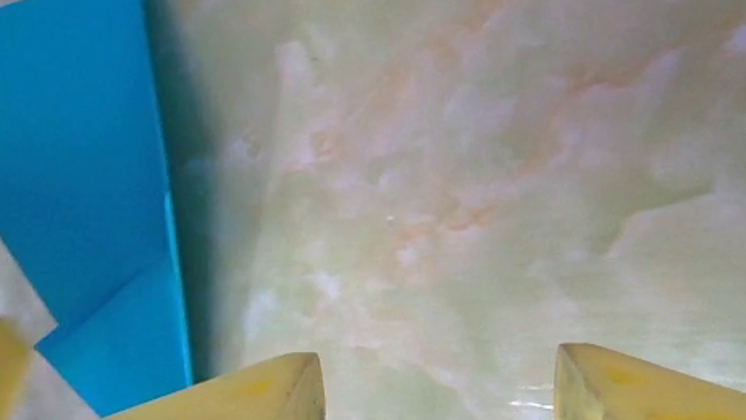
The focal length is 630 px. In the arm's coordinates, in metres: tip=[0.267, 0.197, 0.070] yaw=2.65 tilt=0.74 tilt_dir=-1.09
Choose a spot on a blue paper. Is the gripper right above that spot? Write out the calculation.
Blue paper: pixel (31, 91)
Going straight down, the gripper lands at: (594, 283)
Error right in the picture ≈ -0.179 m
Error up in the picture ≈ 0.048 m
Picture right, in the arm's axes = (cos(yaw), sin(yaw)) = (cos(2.65), sin(2.65)) = (-0.882, 0.472)
Picture up, in the arm's axes = (-sin(yaw), cos(yaw)) = (-0.472, -0.882)
Move = error right × picture right + error up × picture up = -0.179 × (-0.882, 0.472) + 0.048 × (-0.472, -0.882) = (0.135, -0.127) m
Goal = tip + move = (0.267, 0.197) + (0.135, -0.127) = (0.402, 0.070) m
Length of the move = √(0.135² + (-0.127)²) = 0.185 m
Lined up (within 0.02 m)? 0.185 ≥ 0.02, so no
